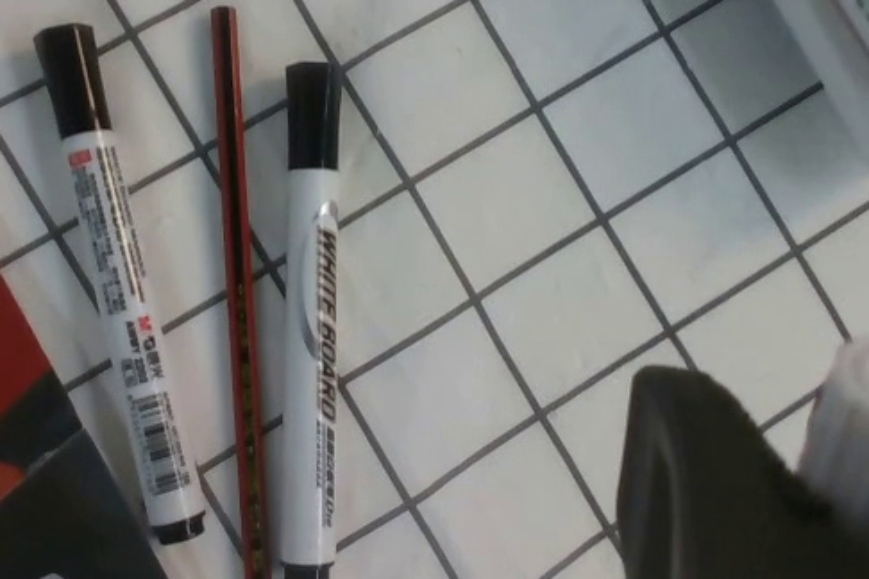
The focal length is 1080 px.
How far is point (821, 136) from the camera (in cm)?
33.2
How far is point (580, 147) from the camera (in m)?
0.32
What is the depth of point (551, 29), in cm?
32.6
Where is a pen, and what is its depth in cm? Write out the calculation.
Location: (172, 497)
Opposite edges: (60, 28), (181, 541)
Span in pixels = √((181 - 60)² + (541 - 28)²) = 527 px
True span ≈ 14.2 cm
Distance = focal length × true span / span in pixels = 1080 × 14.2 / 527 = 29.1 cm
